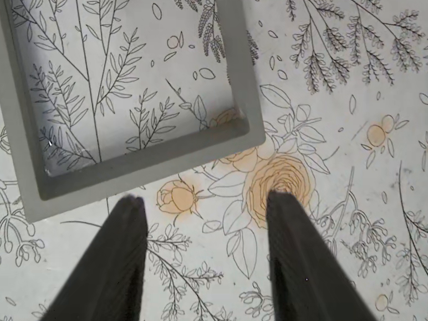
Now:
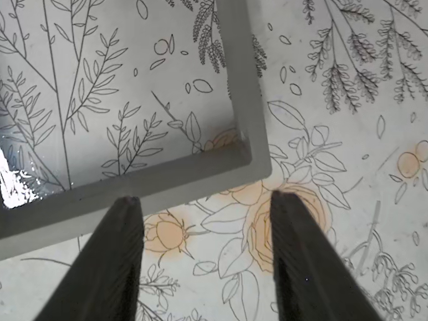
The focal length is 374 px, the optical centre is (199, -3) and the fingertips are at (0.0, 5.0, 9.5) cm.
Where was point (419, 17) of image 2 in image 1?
[380, 13]
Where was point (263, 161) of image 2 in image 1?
[258, 134]
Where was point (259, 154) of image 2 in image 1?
[255, 129]
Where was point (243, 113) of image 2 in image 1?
[240, 95]
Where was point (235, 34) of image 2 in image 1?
[233, 31]
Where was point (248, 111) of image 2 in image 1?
[244, 93]
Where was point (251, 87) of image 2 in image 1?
[247, 74]
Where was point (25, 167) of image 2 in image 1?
[63, 144]
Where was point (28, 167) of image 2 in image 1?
[66, 144]
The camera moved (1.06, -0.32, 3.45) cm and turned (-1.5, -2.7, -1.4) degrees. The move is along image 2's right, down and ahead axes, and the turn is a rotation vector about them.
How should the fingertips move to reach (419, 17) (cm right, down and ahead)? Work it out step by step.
Same point in image 1: (380, 13)
Lens distortion: small
Corrected for the turn = (380, 13) rotated by (1.5, 2.7, 1.4) degrees = (402, 8)
Shift in x = 402 - 419 = -17 px
Pixels from centre = 402 - 199 = 203 px
Depth = (focal length × move right - pixels from centre × move ahead) / shift = (374 × 1.06 - 203 × 3.45) / (-17) = (396.44 - 700.35) / (-17) = -303.91 / (-17) = 17.9 cm
Right of the camera = (x - centre x) × depth / focal length = (419 - 199) × 17.9 / 374 = 10.5 cm
Down from the camera = (y - centre y) × depth / focal length = (17 - (-3)) × 17.9 / 374 = 1.0 cm
From the fingertips = (right, down, depth) - fingertips = (10.5, 1.0, 17.9) - (0.0, 5.0, 9.5) = (10.5, -4.0, 8.4) cm
Between the fingers? no
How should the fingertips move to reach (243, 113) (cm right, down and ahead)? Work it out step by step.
Same point in image 1: (240, 95)
Lens distortion: small
Corrected for the turn = (240, 95) rotated by (1.5, 2.7, 1.4) degrees = (255, 86)
Shift in y = 86 - 113 = -27 px
Pixels from centre = 86 - (-3) = 89 px
Depth = (focal length × move down - pixels from centre × move ahead) / shift = (374 × (-0.32) - 89 × 3.45) / (-27) = (-119.68 - 307.05) / (-27) = -426.73 / (-27) = 15.8 cm
Right of the camera ≈ 1.8 cm
Down from the camera ≈ 4.6 cm
From the fingertips = (right, down, depth) - fingertips = (1.8, 4.6, 15.8) - (0.0, 5.0, 9.5) = (1.8, -0.4, 6.3) cm
Between the fingers? no
